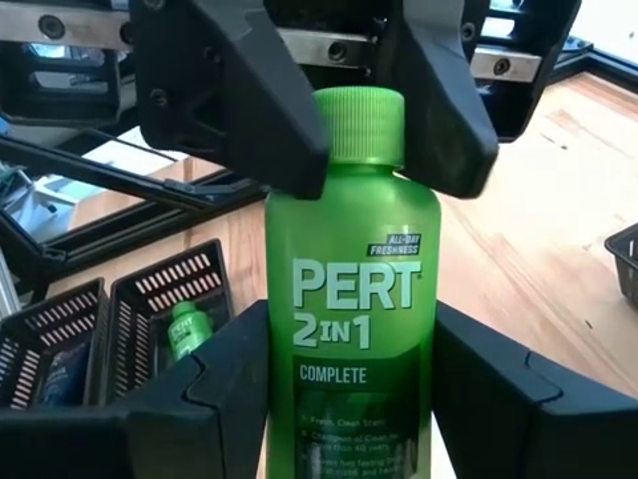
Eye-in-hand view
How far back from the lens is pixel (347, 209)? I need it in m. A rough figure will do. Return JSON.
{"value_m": 0.08}

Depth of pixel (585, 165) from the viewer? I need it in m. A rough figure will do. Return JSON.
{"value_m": 0.42}

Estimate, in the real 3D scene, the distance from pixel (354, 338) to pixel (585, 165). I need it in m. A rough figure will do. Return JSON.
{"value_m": 0.43}

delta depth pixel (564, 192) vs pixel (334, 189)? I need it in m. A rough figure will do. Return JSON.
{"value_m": 0.32}

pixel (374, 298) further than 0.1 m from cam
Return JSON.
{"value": false}

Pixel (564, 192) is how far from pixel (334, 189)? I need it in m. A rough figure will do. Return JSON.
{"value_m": 0.40}

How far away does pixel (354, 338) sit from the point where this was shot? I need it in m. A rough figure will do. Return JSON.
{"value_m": 0.08}

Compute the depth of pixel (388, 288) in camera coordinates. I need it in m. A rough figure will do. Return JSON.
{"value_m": 0.08}

